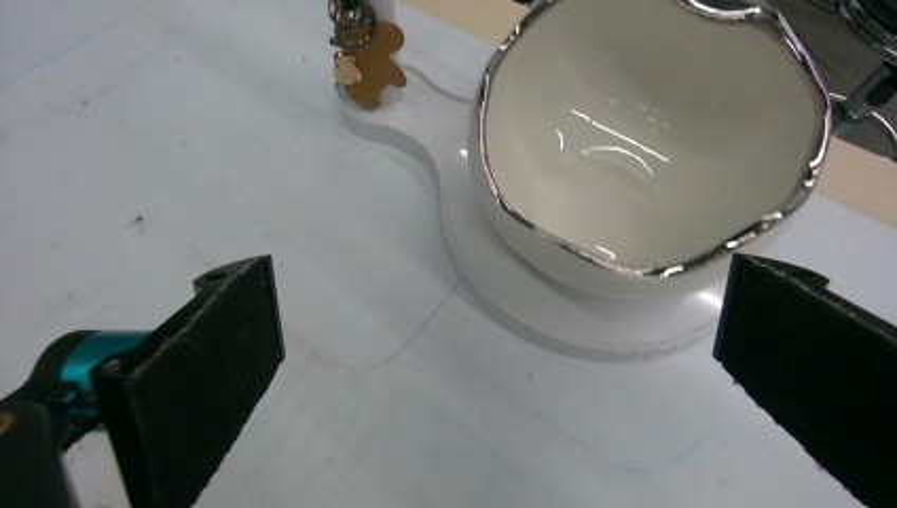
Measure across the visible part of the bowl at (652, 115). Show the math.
True size ≈ 12.3 cm
Edges: (470, 148), (826, 148)
Size in the image = 826 - 470 = 356 px
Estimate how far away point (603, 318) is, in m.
0.212
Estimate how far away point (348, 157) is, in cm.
27.8
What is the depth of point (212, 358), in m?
0.070
